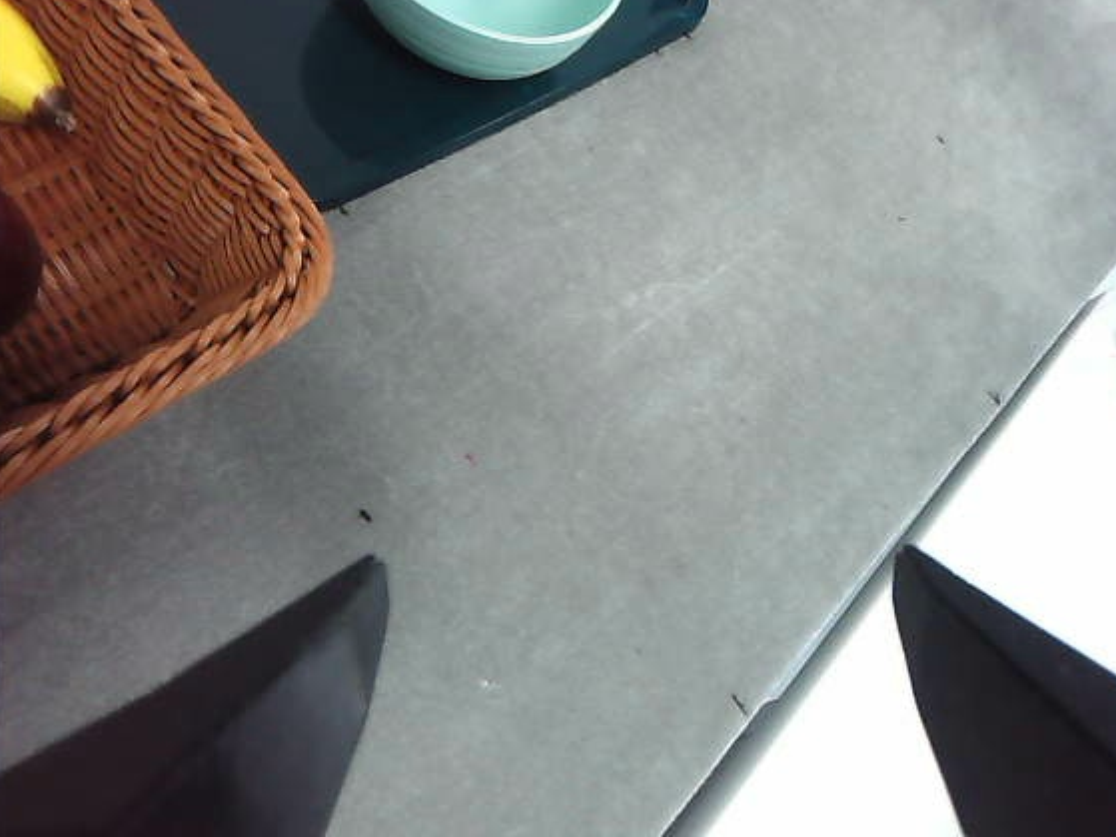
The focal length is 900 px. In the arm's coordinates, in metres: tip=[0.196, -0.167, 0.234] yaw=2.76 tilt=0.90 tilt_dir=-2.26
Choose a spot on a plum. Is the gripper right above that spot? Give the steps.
Plum: at (8, 260)
Where the gripper would land: (420, 736)
Gap right in the image ≈ -0.135 m
Gap up in the image ≈ 0.113 m
Image right, in the arm's axes = (cos(yaw), sin(yaw)) = (cos(2.76), sin(2.76)) = (-0.928, 0.372)
Image up, in the arm's axes = (-sin(yaw), cos(yaw)) = (-0.372, -0.928)
Move = gap right × image right + gap up × image up = -0.135 × (-0.928, 0.372) + 0.113 × (-0.372, -0.928) = (0.083, -0.155) m
Target = tip + move = (0.196, -0.167) + (0.083, -0.155) = (0.279, -0.322) m
Distance to move = √(0.083² + (-0.155)²) = 0.176 m
Lined up (within 0.02 m)? 0.176 ≥ 0.02, so no
